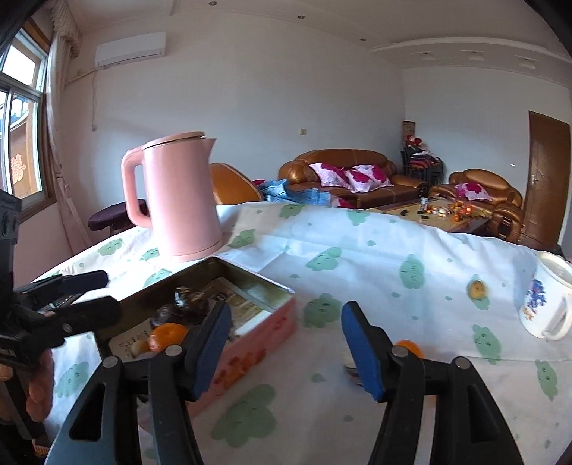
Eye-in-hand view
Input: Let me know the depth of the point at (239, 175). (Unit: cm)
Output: Estimated at 144 centimeters.
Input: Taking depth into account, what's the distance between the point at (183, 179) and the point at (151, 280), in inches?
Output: That's roughly 7 inches.
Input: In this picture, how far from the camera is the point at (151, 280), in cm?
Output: Depth: 33 centimeters.
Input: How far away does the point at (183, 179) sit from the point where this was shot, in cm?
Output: Depth: 35 centimeters.
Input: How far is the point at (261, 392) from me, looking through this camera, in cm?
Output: About 16 centimeters from the camera.
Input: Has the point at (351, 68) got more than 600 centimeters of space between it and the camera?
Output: Nope
